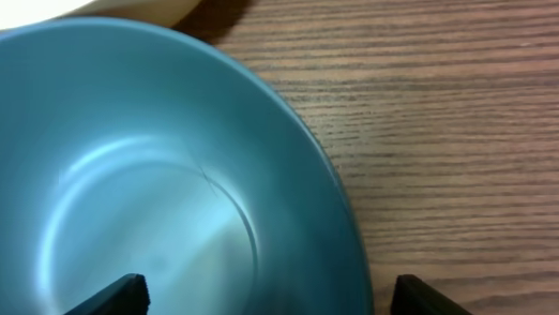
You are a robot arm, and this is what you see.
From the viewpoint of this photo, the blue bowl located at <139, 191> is 161 mm away.
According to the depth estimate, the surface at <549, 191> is 153 mm from the camera.
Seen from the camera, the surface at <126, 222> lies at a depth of 160 mm.
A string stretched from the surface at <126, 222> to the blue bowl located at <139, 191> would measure 16 mm.
